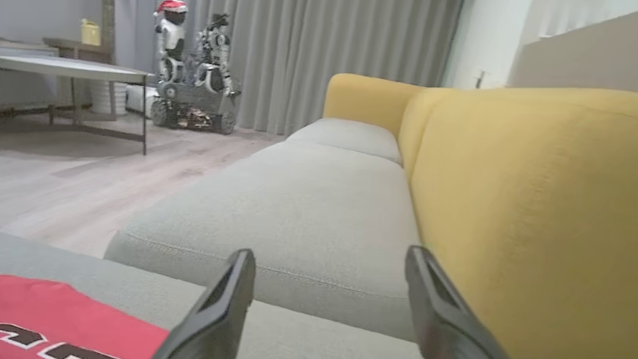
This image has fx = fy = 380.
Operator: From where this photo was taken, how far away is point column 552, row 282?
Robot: Estimated at 445 millimeters.
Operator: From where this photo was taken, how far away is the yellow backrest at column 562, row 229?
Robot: Estimated at 434 millimeters.
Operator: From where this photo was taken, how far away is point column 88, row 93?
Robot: Estimated at 3160 millimeters.
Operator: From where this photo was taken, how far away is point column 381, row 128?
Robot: Estimated at 2723 millimeters.
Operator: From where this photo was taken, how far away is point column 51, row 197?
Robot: Estimated at 1494 millimeters.
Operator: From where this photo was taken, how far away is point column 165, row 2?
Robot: Estimated at 3486 millimeters.
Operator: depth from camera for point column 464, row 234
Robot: About 590 millimeters.
